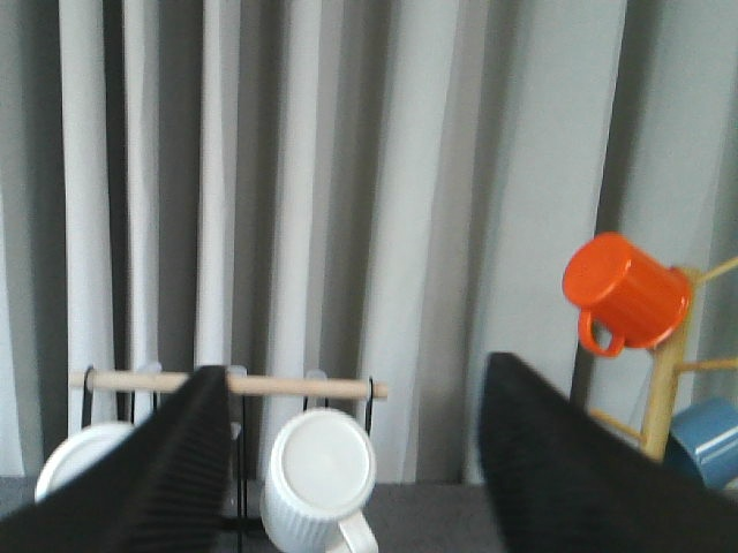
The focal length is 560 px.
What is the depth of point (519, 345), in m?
0.63
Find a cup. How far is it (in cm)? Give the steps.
Position in the image: (321, 472)
Edges: (265, 480), (374, 480)
Size in pixels = 374 − 265 = 109 px
True size ≈ 7.2 cm
Depth = focal length × true size / size in pixels = 560 × 7.2 / 109 = 37.0 cm
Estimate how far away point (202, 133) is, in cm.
54.1
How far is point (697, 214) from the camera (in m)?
0.61
